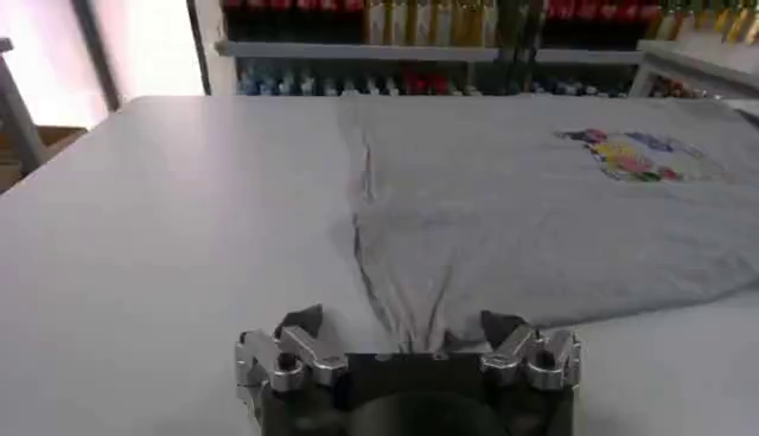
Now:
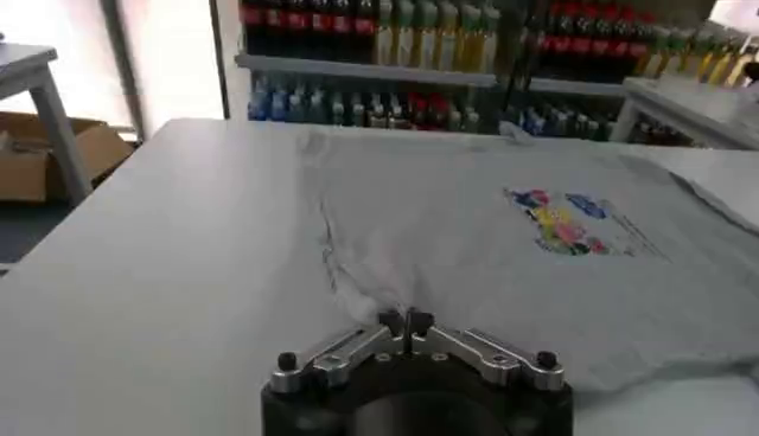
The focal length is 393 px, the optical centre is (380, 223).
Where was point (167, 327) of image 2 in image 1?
[103, 355]
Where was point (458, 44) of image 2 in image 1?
[455, 17]
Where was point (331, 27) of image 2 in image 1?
[317, 5]
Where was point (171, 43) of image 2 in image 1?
[149, 40]
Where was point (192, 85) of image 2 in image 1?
[175, 84]
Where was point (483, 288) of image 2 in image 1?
[549, 270]
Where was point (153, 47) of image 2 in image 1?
[130, 46]
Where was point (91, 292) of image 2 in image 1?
out of view
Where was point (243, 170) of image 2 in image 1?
[221, 146]
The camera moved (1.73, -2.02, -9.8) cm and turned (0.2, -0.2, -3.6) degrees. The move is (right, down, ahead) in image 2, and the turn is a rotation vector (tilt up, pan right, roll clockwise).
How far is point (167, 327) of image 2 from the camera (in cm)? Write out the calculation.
Same point in image 1: (103, 355)
Lens distortion: small
Without the rotation = (103, 355) rotated by (-0.2, 0.2, 3.6) degrees = (97, 339)
Shift in x = 97 - 167 = -70 px
Pixels from centre = 97 - 380 = -283 px
Depth = (focal length * move right - pixels from centre * move ahead) / shift = (393 * 1.73 - (-283) * (-9.8)) / (-70) = (679.89 - 2773.4) / (-70) = -2093.51 / (-70) = 29.9 cm
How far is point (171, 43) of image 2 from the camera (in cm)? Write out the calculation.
Same point in image 1: (149, 40)
Lens distortion: small
Without the rotation = (149, 40) rotated by (-0.2, 0.2, 3.6) degrees = (163, 28)
Shift in y = 28 - 43 = -15 px
Pixels from centre = 28 - 223 = -195 px
Depth = (focal length * move down - pixels from centre * move ahead) / shift = (393 * (-2.02) - (-195) * (-9.8)) / (-15) = (-793.86 - 1911) / (-15) = -2704.86 / (-15) = 180.3 cm
